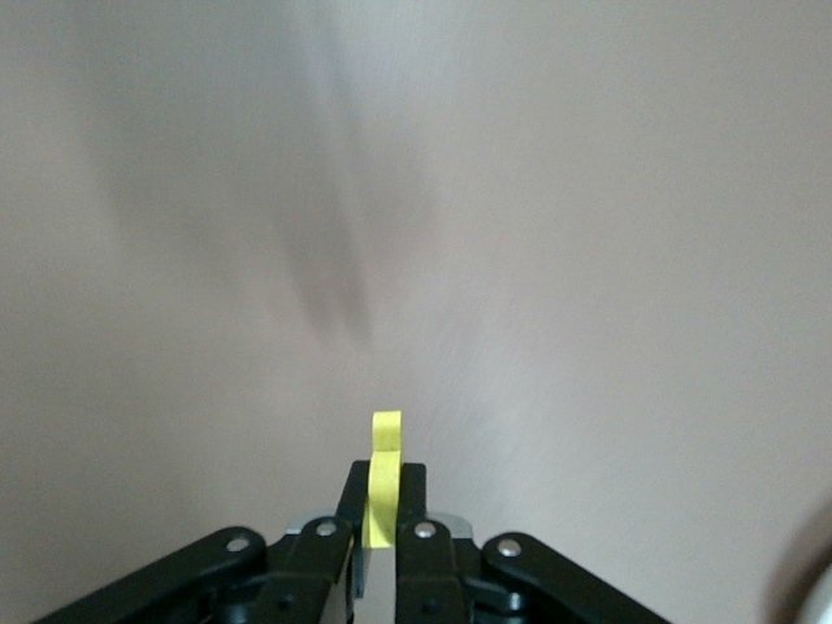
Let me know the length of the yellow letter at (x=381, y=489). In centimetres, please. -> 3.9
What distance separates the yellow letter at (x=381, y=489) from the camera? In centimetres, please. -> 13.9
